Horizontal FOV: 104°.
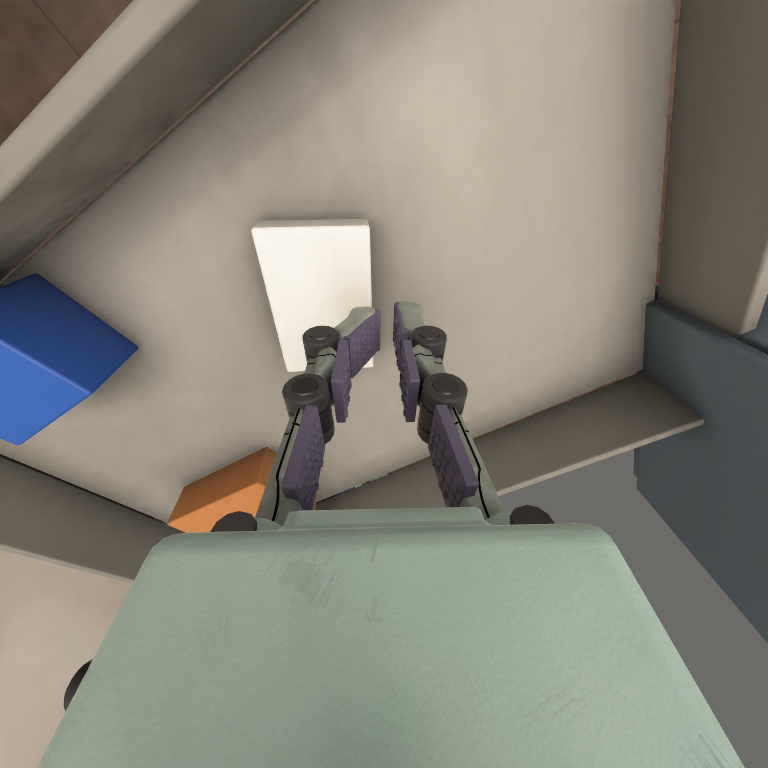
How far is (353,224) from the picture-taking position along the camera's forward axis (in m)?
0.153

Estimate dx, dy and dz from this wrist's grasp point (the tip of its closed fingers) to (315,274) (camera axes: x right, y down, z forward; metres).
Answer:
(-0.035, -0.040, 0.025)

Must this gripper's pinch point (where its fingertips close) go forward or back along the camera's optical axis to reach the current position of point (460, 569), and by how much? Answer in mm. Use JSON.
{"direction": "back", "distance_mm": 94}

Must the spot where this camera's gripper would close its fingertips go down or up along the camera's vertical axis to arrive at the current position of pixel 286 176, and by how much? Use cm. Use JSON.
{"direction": "up", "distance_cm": 8.6}

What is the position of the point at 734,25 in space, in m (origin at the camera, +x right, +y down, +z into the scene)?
(0.135, -0.138, 0.114)

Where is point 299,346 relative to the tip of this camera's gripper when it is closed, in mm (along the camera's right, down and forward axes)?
(-52, -4, 52)

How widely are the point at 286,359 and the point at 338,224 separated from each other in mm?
89

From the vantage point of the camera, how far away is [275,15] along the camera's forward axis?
0.109 meters

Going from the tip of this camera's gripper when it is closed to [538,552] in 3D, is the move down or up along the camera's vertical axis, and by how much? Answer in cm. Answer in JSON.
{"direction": "down", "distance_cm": 4.7}

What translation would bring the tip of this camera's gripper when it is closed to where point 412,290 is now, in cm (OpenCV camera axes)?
(2.2, -4.2, 5.7)

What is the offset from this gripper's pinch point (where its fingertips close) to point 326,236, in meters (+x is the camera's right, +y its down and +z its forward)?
(-0.027, -0.056, 0.014)

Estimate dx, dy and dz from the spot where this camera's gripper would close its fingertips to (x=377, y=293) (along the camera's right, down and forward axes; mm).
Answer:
(-2, -39, 56)

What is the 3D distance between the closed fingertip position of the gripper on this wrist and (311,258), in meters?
0.062

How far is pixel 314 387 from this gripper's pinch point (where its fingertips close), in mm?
52

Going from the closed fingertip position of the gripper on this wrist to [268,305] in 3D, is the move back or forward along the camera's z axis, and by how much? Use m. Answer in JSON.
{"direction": "forward", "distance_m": 0.054}

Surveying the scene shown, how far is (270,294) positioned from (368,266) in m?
0.058

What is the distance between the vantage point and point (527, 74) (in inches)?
5.36

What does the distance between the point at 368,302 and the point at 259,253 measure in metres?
0.063

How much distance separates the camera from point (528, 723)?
0.109 feet

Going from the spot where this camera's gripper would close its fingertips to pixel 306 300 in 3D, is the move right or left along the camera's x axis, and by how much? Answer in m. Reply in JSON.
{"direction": "left", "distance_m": 0.042}
